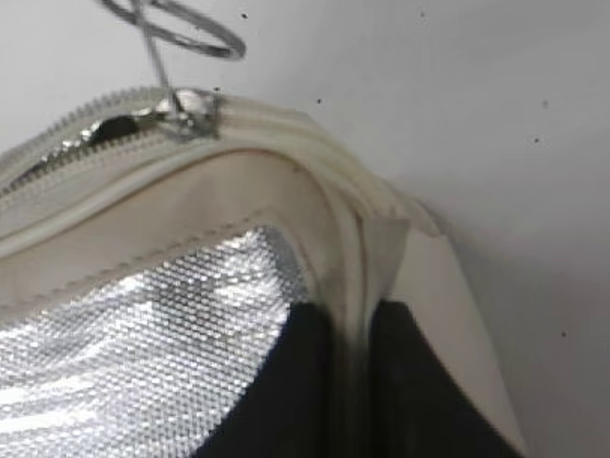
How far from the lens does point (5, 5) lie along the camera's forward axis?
0.928 feet

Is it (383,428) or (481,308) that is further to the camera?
(481,308)

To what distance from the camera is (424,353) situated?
100mm

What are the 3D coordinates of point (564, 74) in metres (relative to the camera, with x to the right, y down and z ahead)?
(0.080, -0.048, 0.222)

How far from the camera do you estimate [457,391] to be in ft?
0.30

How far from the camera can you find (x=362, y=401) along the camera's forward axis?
0.10m

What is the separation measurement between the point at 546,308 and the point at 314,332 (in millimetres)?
136

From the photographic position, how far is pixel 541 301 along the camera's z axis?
22.2cm

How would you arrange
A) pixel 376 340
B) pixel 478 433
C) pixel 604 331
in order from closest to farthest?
pixel 478 433, pixel 376 340, pixel 604 331

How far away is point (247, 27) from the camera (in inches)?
9.98

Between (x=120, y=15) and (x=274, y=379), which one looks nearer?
(x=274, y=379)

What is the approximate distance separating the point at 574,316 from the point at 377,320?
0.427ft

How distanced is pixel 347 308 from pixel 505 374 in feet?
0.44

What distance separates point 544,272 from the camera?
0.727 ft

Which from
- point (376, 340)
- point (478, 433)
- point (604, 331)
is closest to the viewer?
point (478, 433)

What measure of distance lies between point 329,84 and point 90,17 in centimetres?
9.4

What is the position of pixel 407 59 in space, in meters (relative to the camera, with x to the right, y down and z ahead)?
(0.033, -0.055, 0.237)

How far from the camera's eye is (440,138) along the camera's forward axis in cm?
23.2

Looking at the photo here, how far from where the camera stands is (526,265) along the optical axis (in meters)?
0.22

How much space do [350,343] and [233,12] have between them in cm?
17.7

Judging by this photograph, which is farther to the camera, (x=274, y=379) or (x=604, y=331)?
(x=604, y=331)

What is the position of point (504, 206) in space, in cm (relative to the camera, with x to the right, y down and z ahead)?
(6.2, -0.7, 22.6)
